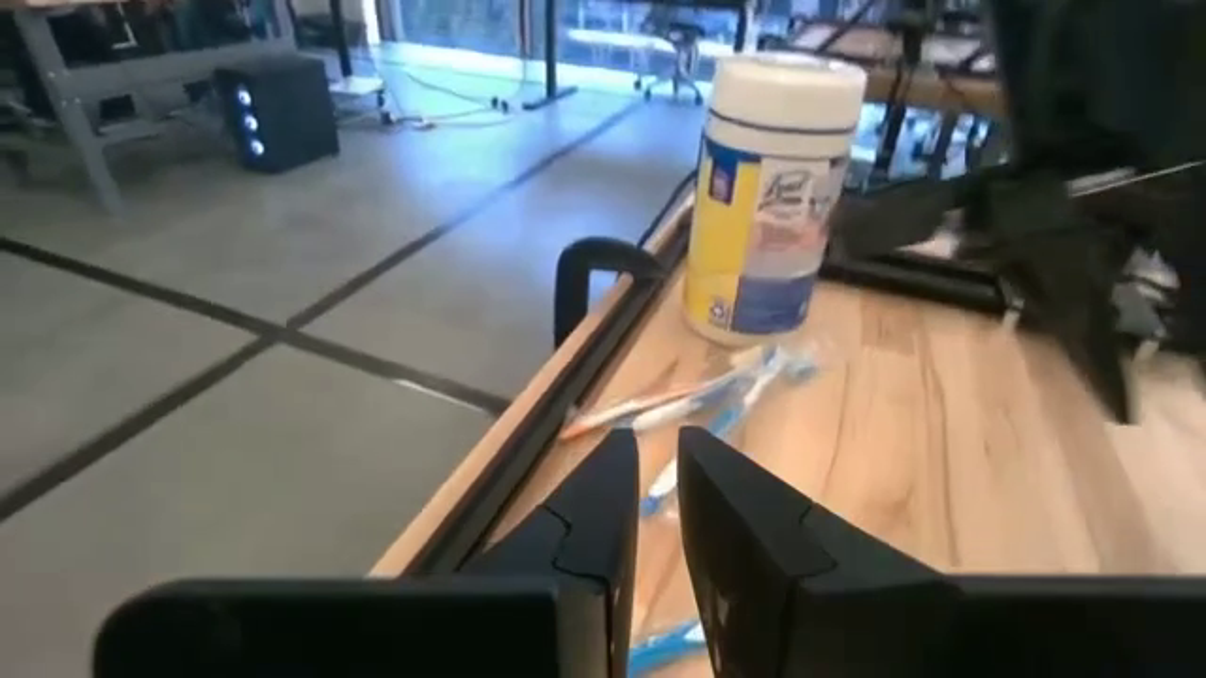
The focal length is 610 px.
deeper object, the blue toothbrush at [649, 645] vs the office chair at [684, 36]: The office chair.
